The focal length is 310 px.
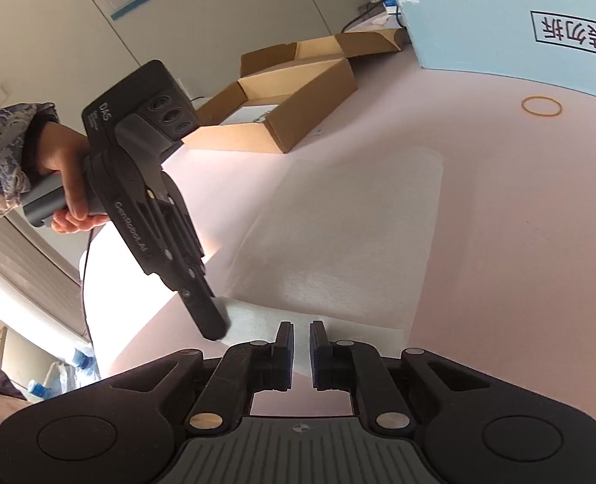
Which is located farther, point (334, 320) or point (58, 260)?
point (58, 260)

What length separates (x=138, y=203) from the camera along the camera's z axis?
0.178 metres

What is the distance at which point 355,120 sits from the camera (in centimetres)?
34.1

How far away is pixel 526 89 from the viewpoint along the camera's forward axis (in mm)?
248

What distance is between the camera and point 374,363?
0.083m

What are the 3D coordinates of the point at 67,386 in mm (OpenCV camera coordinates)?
(-810, 500, 809)

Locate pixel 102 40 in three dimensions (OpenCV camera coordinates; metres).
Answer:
(-0.905, -0.948, 1.042)

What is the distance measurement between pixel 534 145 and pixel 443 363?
0.227m

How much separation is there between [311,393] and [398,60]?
477mm

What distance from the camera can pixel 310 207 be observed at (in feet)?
0.881

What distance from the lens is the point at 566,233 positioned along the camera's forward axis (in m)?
0.144

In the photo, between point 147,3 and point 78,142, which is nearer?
point 78,142

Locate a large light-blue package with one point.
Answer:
(542, 20)

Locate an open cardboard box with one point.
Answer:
(283, 101)

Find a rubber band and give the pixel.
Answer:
(542, 107)

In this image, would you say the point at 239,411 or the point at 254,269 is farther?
the point at 254,269

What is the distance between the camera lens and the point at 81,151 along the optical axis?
0.205 meters

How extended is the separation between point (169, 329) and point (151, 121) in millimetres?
171

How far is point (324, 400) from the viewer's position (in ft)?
0.512

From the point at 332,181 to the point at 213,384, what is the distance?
23.2cm
